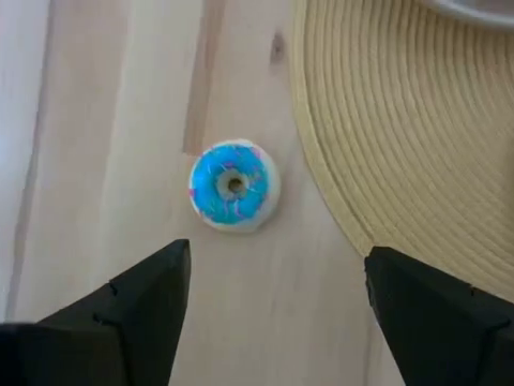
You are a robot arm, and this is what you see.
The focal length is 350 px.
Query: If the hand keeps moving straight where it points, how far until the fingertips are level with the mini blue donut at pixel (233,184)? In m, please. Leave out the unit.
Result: 0.077
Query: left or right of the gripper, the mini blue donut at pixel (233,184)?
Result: left
